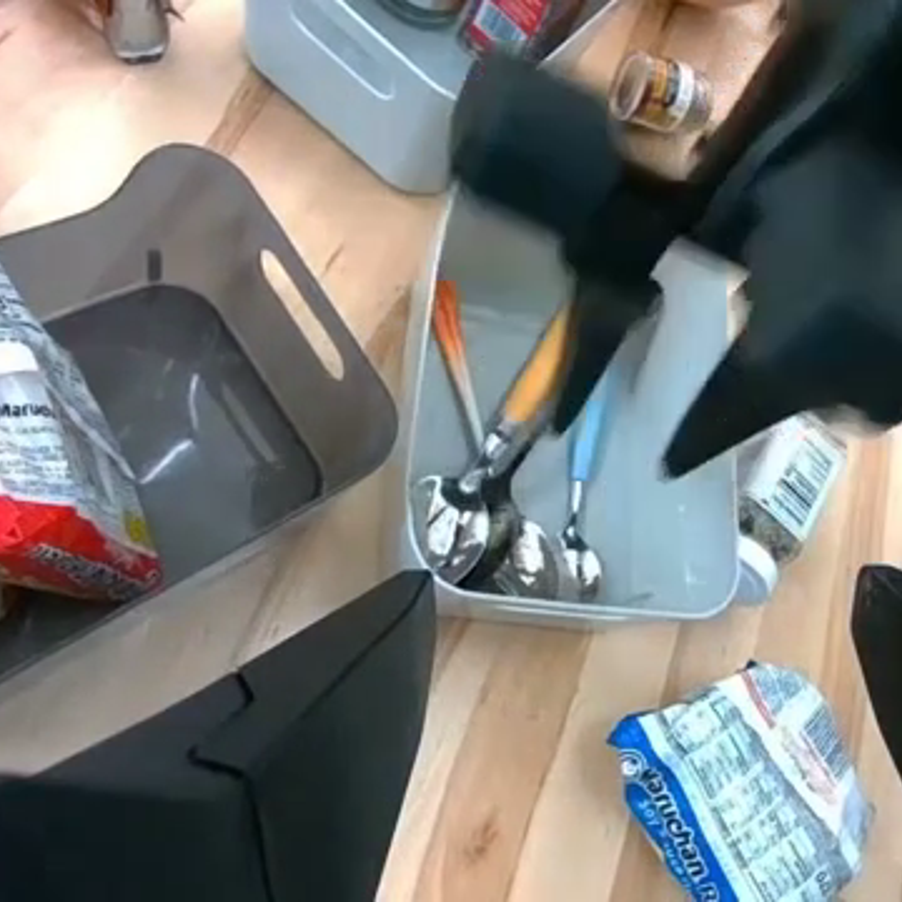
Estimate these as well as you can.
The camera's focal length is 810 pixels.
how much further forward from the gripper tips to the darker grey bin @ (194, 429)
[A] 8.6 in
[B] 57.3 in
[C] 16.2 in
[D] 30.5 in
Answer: [A] 8.6 in
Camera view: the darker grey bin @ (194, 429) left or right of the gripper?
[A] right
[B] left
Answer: [B] left
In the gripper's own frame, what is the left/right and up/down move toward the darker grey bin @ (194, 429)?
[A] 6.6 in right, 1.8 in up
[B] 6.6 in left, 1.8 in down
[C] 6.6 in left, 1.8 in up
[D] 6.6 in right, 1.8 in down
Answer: [B] 6.6 in left, 1.8 in down
